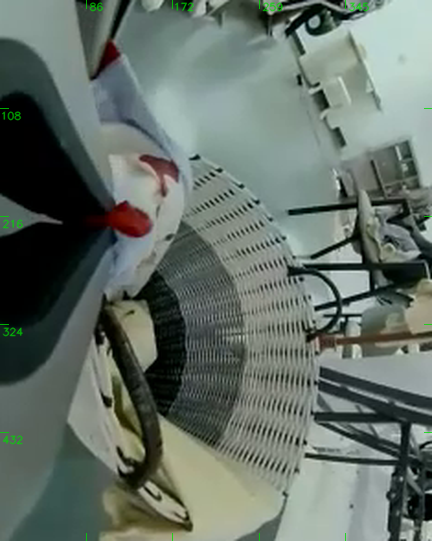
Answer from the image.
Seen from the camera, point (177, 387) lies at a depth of 581 millimeters.
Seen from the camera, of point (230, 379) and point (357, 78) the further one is point (357, 78).
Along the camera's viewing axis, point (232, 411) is 482 millimeters out.
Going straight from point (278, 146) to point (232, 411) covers 1590 millimeters.
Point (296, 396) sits 431 millimeters from the camera.
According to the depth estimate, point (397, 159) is 3315 millimeters from the camera.
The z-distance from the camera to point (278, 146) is 1625 millimeters.
